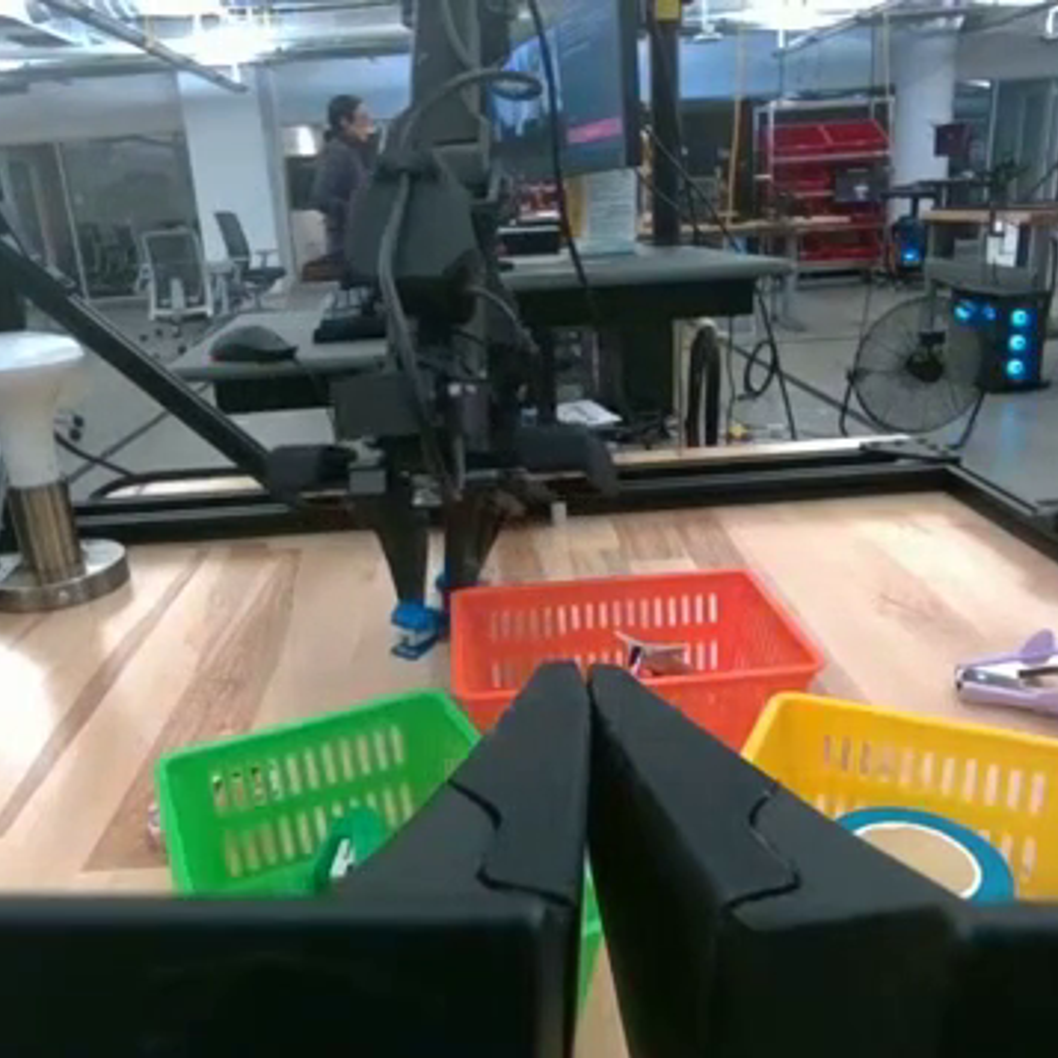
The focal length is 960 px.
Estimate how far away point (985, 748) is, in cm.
33.3
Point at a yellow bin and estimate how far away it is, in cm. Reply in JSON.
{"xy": [1020, 786], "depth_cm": 32.9}
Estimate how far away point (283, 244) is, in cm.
409.3
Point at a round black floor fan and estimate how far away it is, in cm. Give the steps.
Position in the image: (917, 389)
Edge pixels: (854, 360), (980, 376)
Apparent size = sqrt((980 - 854)^2 + (376 - 360)^2) = 127 px
True size: about 46.2 cm
Depth = focal length * true size / apparent size = 960 * 46.2 / 127 = 349.2 cm
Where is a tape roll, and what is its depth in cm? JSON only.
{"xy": [923, 840], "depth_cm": 33.0}
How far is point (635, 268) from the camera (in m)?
1.189
